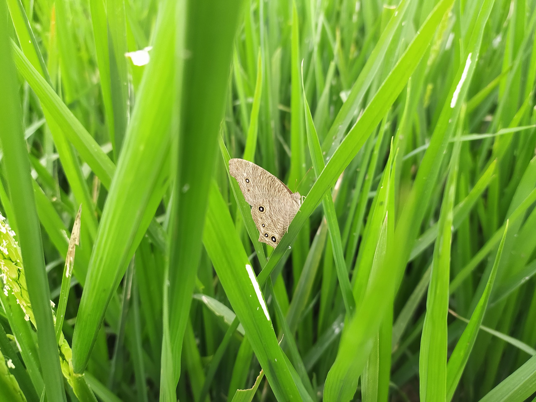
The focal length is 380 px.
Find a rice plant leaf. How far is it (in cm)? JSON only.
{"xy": [329, 208], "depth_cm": 16.5}
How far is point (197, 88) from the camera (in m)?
0.075
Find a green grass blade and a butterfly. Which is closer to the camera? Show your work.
Green grass blade: pixel (254, 116), depth ~ 21.9 cm
Butterfly: pixel (266, 200), depth ~ 17.2 cm
Comparison: 17.2 < 21.9
Answer: butterfly
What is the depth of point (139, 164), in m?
0.094
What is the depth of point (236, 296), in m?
0.134
